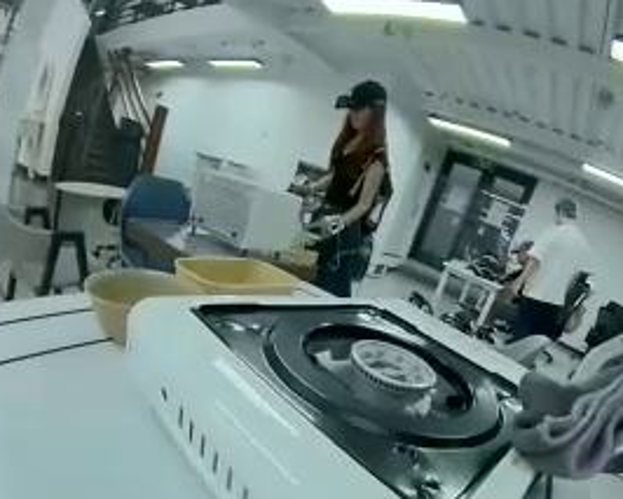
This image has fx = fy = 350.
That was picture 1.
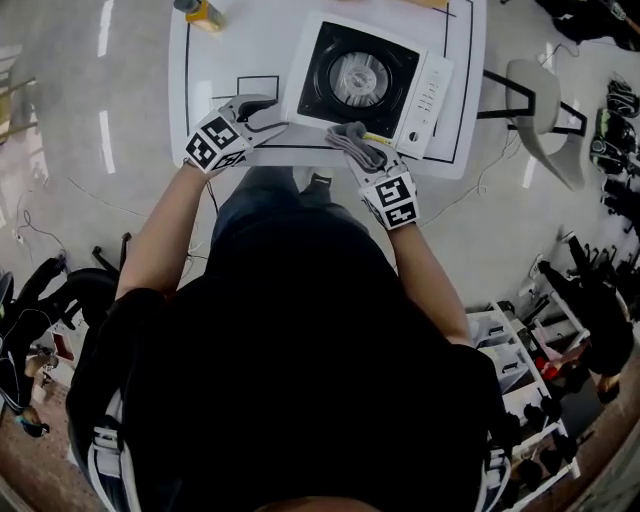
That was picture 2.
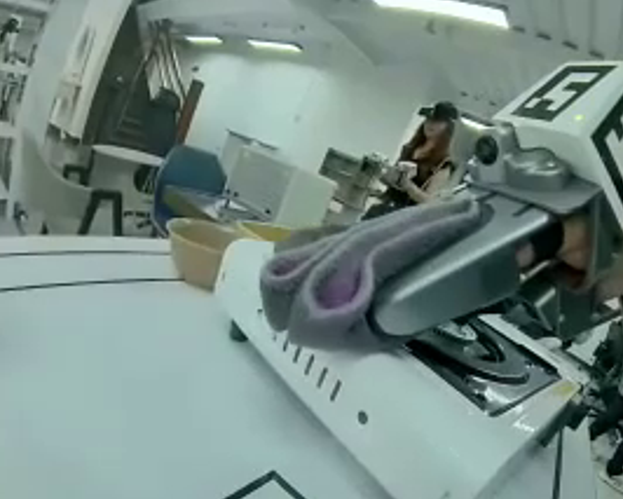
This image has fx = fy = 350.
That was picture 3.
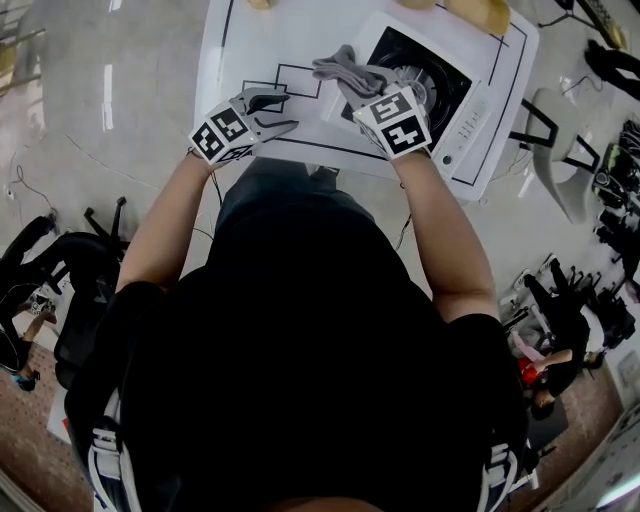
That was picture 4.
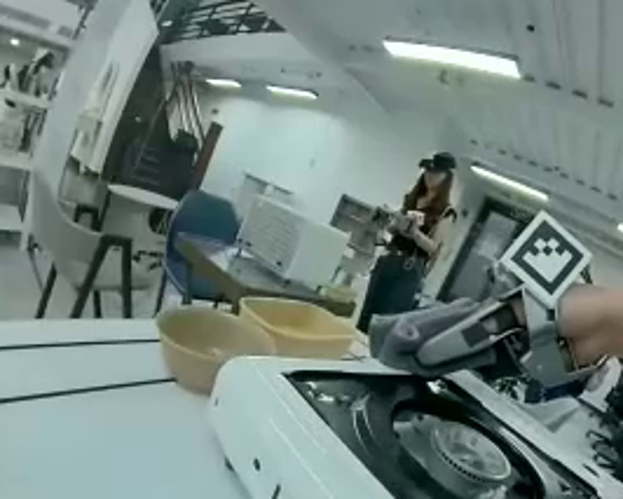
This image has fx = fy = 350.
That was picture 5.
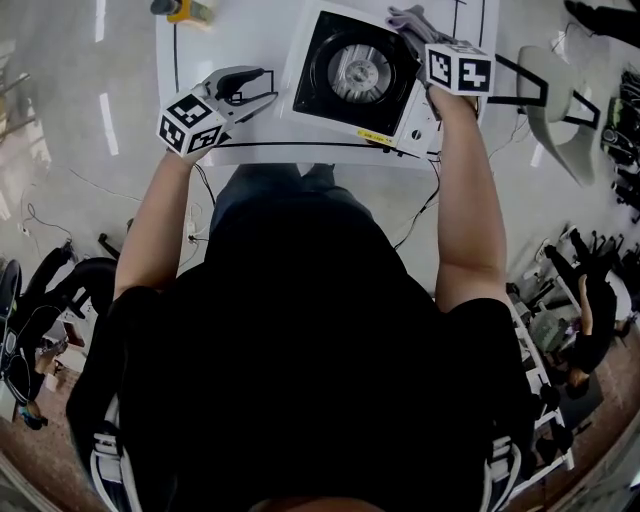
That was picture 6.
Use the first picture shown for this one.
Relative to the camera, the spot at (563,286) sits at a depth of 2.63 metres.
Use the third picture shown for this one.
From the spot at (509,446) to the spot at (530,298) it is 0.09 metres.
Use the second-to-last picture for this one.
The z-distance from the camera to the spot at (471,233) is 5.49 metres.
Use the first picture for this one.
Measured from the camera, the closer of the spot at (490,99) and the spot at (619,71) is the spot at (619,71).
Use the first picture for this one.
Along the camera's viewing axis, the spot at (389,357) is 0.27 metres out.
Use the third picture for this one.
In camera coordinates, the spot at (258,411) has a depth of 0.23 metres.
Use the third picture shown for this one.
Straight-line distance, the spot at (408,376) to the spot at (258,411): 0.11 metres.
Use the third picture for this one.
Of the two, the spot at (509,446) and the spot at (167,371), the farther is the spot at (167,371).
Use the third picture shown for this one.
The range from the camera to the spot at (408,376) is 0.18 metres.
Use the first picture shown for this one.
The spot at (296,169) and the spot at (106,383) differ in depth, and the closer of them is the spot at (106,383).
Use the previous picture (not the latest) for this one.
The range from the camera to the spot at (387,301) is 1.98 metres.
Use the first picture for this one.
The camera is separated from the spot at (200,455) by 0.18 metres.
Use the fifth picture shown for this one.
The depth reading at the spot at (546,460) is 0.24 metres.
